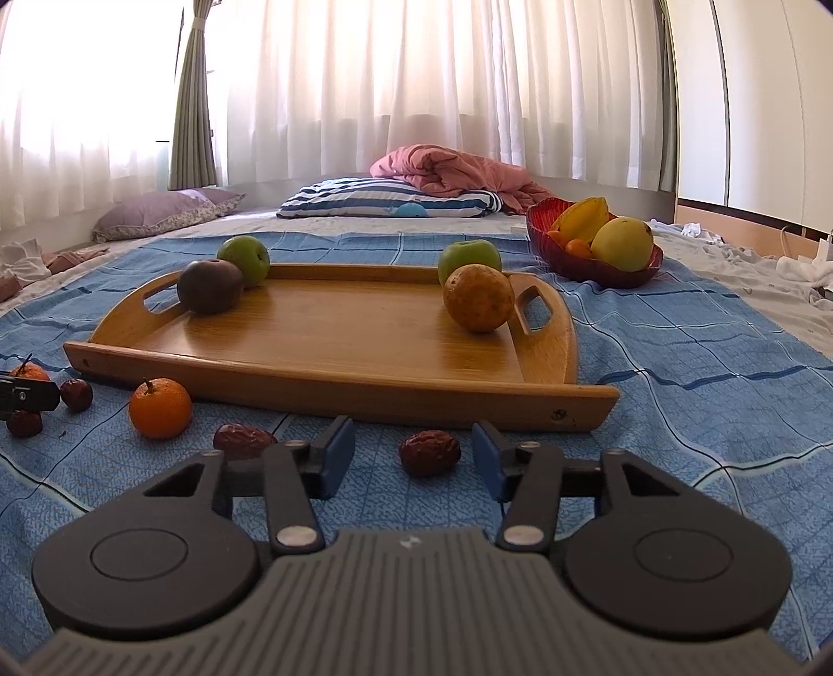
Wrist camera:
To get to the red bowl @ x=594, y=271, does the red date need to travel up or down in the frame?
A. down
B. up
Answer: B
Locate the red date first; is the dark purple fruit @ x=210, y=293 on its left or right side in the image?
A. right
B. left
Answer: B
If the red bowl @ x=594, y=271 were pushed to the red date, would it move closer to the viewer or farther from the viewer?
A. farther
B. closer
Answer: B
